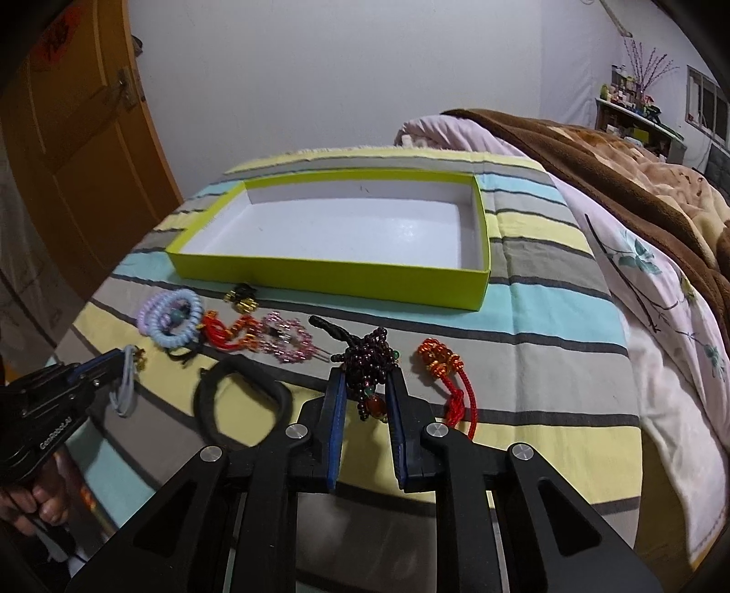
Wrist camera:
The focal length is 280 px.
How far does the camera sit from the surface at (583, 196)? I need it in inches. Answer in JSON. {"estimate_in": 13.5}
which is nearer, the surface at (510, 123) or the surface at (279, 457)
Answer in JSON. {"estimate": "surface at (279, 457)"}
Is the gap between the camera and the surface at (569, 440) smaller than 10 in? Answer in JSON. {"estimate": true}
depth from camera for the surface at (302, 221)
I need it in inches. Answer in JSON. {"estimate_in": 10.9}
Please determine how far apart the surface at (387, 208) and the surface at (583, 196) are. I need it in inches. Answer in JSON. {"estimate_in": 14.5}
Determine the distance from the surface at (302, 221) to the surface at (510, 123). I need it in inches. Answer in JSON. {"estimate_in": 23.9}
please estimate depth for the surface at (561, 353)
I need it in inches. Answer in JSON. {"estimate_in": 5.6}
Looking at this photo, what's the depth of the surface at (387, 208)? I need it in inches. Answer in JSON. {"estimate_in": 10.7}
